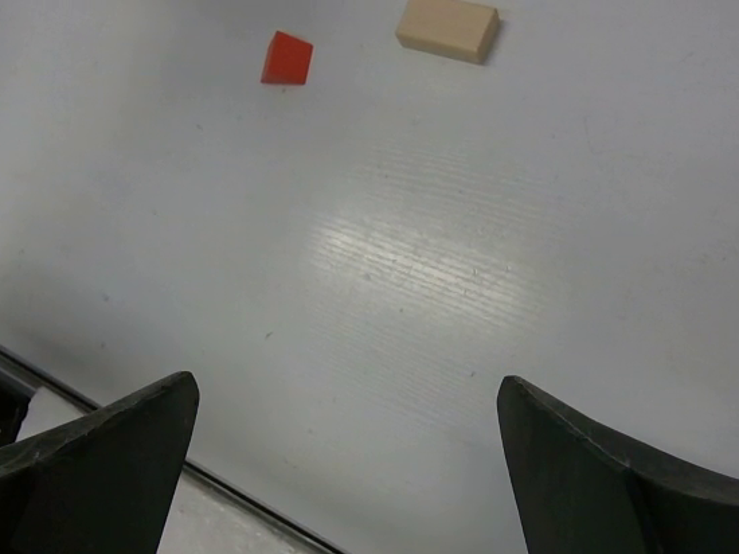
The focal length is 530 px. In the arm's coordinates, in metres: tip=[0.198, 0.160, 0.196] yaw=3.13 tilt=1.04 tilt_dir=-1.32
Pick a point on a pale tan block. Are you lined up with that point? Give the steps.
Pale tan block: pixel (444, 27)
Spot straight below the gripper: (480, 383)
Error right in the picture ≈ -0.013 m
Error up in the picture ≈ 0.217 m
Picture right, in the arm's axes = (cos(yaw), sin(yaw)) = (cos(3.13), sin(3.13)) = (-1.000, 0.012)
Picture up, in the arm's axes = (-sin(yaw), cos(yaw)) = (-0.012, -1.000)
Move = error right × picture right + error up × picture up = -0.013 × (-1.000, 0.012) + 0.217 × (-0.012, -1.000) = (0.010, -0.217) m
New position = tip + move = (0.198, 0.160) + (0.010, -0.217) = (0.208, -0.057) m
Distance to move = √(0.010² + (-0.217)²) = 0.217 m
Lined up (within 0.02 m)? 0.217 ≥ 0.02, so no
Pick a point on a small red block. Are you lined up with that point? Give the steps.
Small red block: pixel (289, 54)
Spot straight below the gripper: (480, 383)
Error right in the picture ≈ -0.126 m
Error up in the picture ≈ 0.232 m
Picture right, in the arm's axes = (cos(yaw), sin(yaw)) = (cos(3.13), sin(3.13)) = (-1.000, 0.012)
Picture up, in the arm's axes = (-sin(yaw), cos(yaw)) = (-0.012, -1.000)
Move = error right × picture right + error up × picture up = -0.126 × (-1.000, 0.012) + 0.232 × (-0.012, -1.000) = (0.123, -0.234) m
New position = tip + move = (0.198, 0.160) + (0.123, -0.234) = (0.321, -0.074) m
Distance to move = √(0.123² + (-0.234)²) = 0.264 m
Lined up (within 0.02 m)? 0.264 ≥ 0.02, so no
